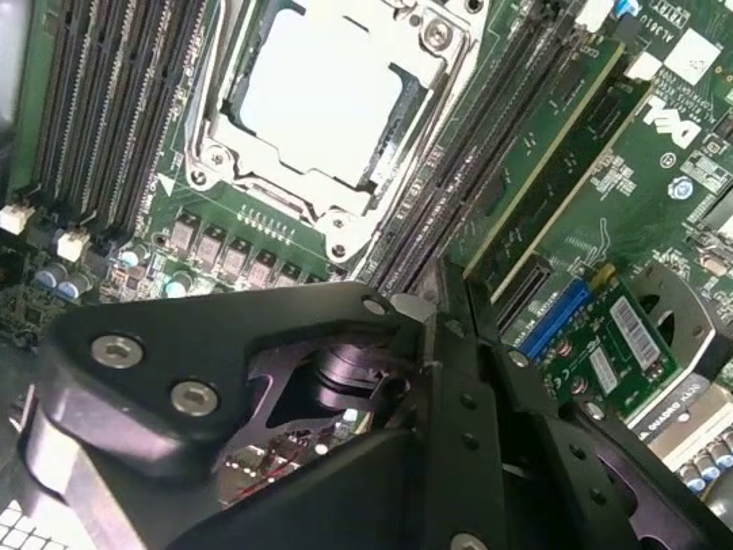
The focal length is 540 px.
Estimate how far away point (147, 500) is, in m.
0.067
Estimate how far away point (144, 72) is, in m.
0.173
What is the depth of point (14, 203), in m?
0.185
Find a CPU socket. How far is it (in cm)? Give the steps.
Pixel: (328, 98)
Edges: (218, 30), (431, 143)
Apparent size = √((431 − 218)² + (143 − 30)²) = 241 px
Actual size ≈ 7.5 cm
Depth = focal length × actual size ÷ apparent size = 540 × 7.5 ÷ 241 = 16.8 cm
